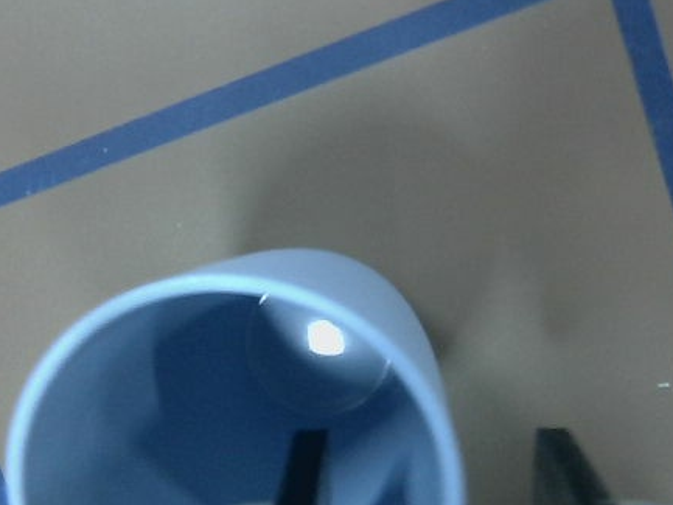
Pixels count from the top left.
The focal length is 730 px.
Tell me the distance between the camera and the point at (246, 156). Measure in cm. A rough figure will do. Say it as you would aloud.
Twenty-two centimetres.

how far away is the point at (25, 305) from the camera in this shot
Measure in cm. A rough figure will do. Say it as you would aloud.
Twenty-four centimetres.

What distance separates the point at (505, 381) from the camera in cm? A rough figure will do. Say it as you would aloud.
Twenty-two centimetres.

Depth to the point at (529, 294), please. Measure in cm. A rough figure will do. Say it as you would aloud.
Twenty-one centimetres.

